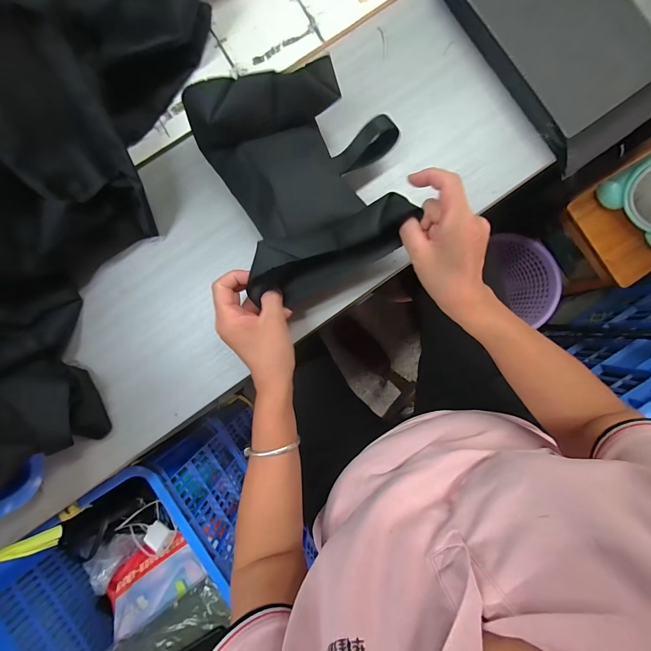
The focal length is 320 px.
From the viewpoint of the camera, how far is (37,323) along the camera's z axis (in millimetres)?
363

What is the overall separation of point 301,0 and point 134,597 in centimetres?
110.5

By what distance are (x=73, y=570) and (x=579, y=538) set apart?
0.958 meters

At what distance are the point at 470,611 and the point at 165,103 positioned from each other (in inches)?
22.22

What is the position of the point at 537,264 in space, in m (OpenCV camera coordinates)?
(0.578, -0.165, 0.859)

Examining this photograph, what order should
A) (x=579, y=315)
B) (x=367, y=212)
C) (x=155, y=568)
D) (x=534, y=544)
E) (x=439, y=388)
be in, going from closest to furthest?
(x=534, y=544) → (x=367, y=212) → (x=439, y=388) → (x=155, y=568) → (x=579, y=315)

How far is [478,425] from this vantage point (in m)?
0.397

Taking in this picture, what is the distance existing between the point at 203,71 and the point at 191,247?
0.218 metres

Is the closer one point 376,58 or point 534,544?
point 534,544

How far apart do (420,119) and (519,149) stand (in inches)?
5.10

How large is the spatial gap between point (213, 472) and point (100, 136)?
664 mm

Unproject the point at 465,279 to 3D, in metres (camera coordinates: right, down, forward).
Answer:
(0.134, -0.044, 0.301)

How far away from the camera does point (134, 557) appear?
0.731m

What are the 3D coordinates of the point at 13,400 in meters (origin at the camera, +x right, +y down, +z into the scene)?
(-0.335, 0.080, 0.339)

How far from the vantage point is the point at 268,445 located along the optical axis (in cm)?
33.8

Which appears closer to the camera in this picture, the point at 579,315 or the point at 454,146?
the point at 454,146

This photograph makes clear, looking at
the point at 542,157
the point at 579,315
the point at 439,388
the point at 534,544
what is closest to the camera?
the point at 534,544

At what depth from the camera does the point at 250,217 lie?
38.3cm

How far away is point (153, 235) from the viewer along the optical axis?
1.268 feet

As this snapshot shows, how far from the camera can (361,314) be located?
110.0cm

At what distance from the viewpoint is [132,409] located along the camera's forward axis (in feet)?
1.310

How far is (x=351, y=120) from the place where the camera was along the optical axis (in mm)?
404

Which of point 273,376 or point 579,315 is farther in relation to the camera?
point 579,315
